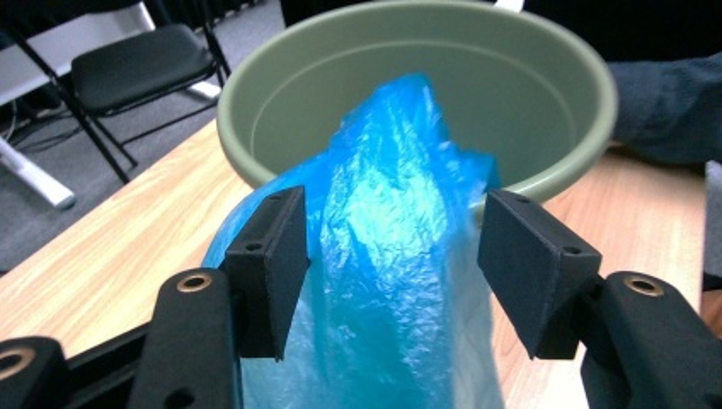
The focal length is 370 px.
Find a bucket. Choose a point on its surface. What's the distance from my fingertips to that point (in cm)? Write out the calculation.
Where the fingertips would meet: pixel (393, 211), depth ≈ 11.2 cm
Bucket: pixel (521, 82), depth ≈ 26.1 cm
Forward = object depth − fingertip depth = 26.1 − 11.2 = 14.9 cm
Right of the fingertips ≈ 10.4 cm
Down from the fingertips ≈ -8.9 cm
Straight-line distance = √(forward² + right² + down²) = √(14.9² + 10.4² + (-8.9)²) = 20.2 cm
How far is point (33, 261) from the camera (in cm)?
40.2
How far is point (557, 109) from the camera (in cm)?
23.1
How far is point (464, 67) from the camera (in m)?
0.290
